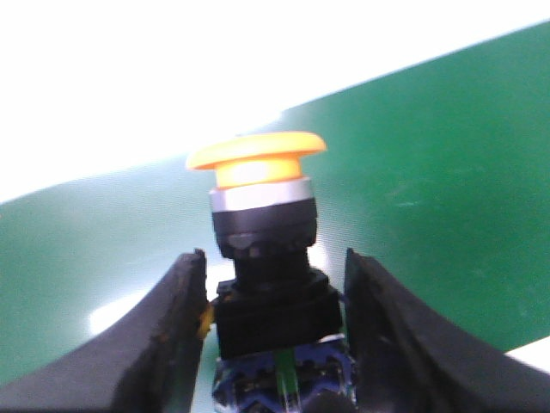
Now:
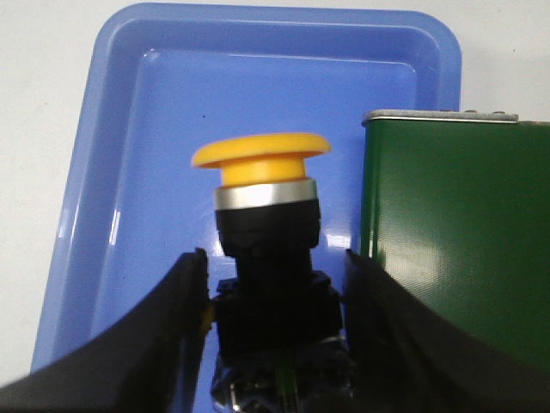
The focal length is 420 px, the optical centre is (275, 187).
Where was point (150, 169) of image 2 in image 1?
out of view
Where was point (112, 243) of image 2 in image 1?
out of view
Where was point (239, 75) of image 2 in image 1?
out of view
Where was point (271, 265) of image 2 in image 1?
moved
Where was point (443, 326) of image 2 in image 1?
on the gripper
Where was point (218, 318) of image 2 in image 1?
on the gripper
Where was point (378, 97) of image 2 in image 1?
out of view
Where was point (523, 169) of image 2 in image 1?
out of view
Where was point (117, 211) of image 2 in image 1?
out of view
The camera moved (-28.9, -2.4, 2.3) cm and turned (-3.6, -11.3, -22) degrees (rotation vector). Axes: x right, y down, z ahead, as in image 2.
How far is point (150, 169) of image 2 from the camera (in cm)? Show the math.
Match in image 1: out of view, so can't triangulate
Depth by eye: about 32.7 cm
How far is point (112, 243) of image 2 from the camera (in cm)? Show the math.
Match in image 1: out of view, so can't triangulate
Depth by eye: about 31.7 cm
